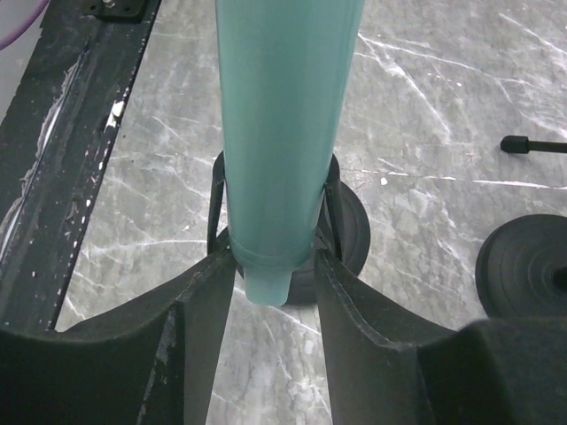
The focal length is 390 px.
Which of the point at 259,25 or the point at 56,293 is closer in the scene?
the point at 259,25

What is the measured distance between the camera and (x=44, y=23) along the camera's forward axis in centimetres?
42.3

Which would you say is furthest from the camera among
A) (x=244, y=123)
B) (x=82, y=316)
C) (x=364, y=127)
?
(x=364, y=127)

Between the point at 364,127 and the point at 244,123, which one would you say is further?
the point at 364,127

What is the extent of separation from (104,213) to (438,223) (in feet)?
0.947

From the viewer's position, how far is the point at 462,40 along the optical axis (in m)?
0.382

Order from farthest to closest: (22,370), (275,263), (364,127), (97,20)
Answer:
(97,20) > (364,127) > (275,263) > (22,370)

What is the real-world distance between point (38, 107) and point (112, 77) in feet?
0.258

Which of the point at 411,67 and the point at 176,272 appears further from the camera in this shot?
the point at 411,67

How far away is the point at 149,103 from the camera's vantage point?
0.381 metres

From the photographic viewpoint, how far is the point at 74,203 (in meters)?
0.346

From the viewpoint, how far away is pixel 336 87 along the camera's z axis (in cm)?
9.7

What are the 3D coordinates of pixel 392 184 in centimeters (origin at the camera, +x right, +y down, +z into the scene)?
(9.4, -2.4, 33.3)

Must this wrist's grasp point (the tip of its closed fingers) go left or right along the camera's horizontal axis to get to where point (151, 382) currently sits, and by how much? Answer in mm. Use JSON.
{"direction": "left", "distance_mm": 20}

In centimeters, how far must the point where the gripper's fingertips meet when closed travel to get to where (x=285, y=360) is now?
16.8

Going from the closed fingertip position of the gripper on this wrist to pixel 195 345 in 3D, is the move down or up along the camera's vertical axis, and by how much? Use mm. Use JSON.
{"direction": "down", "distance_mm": 19}

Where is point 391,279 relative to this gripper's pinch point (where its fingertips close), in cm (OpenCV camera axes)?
(9.1, 3.5, 15.6)

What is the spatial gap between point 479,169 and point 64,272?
0.368 metres

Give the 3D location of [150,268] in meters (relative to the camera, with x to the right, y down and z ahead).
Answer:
(-0.112, 0.047, 0.321)

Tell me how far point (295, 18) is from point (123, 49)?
0.393 meters

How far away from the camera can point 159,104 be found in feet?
1.247

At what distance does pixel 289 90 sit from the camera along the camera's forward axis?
0.093 m

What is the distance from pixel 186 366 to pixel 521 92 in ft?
1.277

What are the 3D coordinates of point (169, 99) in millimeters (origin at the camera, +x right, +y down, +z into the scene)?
(-113, -112, 381)

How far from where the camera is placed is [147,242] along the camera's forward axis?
33.0cm

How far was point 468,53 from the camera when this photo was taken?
0.376 meters

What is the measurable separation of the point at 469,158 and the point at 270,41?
0.993 feet
